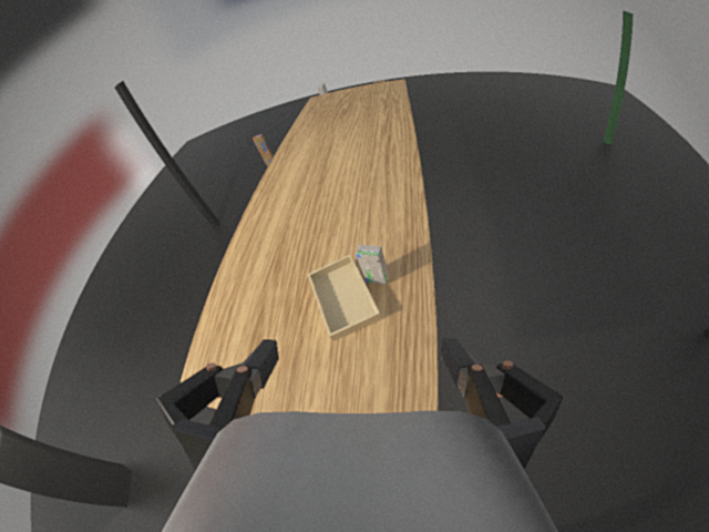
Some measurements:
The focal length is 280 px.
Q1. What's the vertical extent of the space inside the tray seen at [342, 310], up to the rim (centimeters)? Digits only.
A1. 2

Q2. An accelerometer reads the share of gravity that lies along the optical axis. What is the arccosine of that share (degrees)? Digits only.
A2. 39

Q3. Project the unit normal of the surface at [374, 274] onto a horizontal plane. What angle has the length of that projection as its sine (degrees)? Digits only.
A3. 90

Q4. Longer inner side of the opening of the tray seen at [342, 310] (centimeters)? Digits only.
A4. 13

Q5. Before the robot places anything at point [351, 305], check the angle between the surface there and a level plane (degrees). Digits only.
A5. 0

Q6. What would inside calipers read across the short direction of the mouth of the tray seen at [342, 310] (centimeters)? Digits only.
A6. 8

